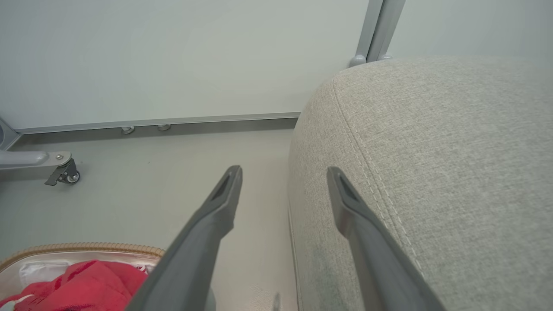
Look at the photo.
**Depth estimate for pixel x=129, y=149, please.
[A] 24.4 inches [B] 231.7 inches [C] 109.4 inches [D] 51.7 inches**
A

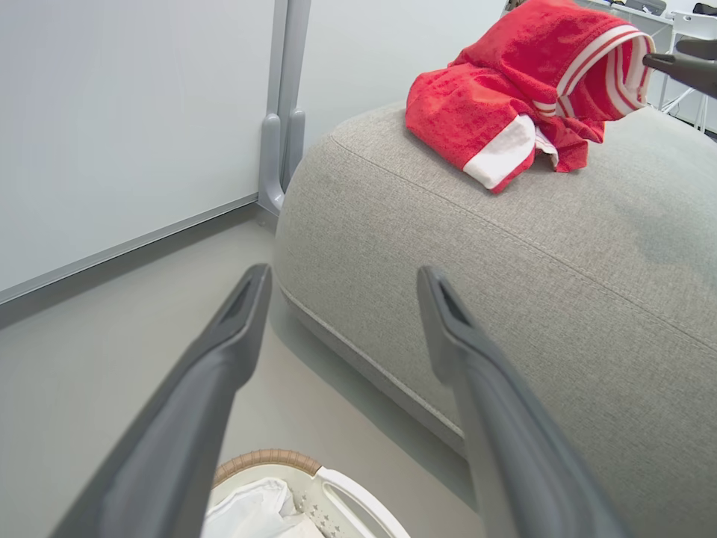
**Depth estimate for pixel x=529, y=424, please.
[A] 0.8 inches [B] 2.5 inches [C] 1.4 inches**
B

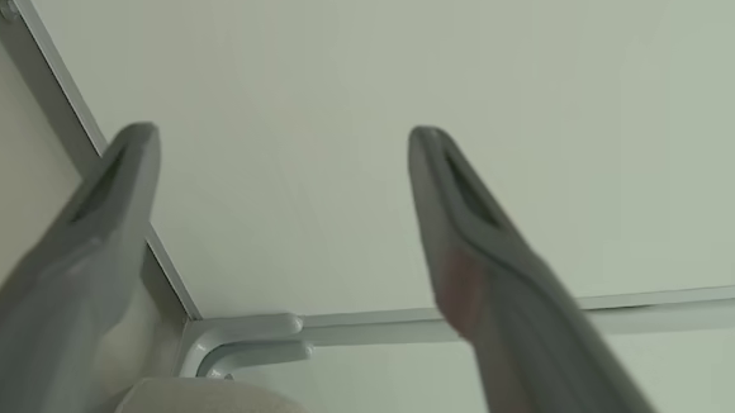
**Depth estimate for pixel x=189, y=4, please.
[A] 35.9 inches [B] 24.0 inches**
B

